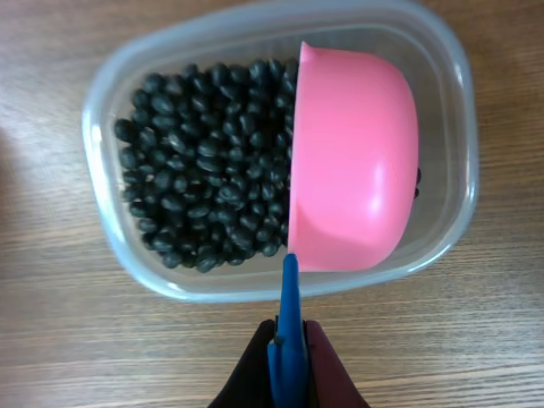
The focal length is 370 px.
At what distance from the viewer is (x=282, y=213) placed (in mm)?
185

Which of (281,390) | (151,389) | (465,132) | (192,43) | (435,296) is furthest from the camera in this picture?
(151,389)

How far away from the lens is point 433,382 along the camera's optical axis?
0.239m

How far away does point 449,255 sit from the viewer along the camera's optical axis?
22.4cm

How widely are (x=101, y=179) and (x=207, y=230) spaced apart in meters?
0.052

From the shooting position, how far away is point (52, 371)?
0.874 feet

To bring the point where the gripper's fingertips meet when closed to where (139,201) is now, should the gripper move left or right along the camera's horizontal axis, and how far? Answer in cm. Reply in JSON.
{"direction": "left", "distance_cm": 6.4}

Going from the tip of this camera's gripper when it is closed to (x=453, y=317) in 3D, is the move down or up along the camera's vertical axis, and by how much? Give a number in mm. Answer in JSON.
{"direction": "down", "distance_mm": 39}

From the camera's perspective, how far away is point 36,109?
0.233m

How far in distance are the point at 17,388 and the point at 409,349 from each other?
278 mm

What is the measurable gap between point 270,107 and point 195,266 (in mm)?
84

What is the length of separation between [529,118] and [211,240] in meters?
0.194

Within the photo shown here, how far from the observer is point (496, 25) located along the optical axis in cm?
19.9

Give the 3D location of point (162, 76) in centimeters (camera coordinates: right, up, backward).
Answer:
(-4.7, 5.5, -15.9)

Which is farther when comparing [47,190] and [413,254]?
[47,190]

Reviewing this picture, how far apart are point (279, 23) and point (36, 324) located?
25.5 centimetres

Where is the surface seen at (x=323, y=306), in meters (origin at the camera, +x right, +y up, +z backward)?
(0.034, -0.067, -0.238)

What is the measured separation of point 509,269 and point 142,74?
0.769 ft

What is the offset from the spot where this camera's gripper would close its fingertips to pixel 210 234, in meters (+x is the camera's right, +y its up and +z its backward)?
(-0.034, 0.020, -0.086)

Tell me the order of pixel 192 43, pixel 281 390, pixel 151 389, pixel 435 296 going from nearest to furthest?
pixel 281 390
pixel 192 43
pixel 435 296
pixel 151 389

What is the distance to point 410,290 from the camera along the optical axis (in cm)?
23.0

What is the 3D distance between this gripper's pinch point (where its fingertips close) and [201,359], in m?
0.182

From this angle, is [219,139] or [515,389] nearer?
[219,139]

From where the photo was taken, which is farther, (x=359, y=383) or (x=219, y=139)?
(x=359, y=383)

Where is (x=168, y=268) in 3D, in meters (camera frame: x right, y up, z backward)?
(-0.047, -0.029, -0.169)

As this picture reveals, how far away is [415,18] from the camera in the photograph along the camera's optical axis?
19.6cm

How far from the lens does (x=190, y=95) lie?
165 millimetres
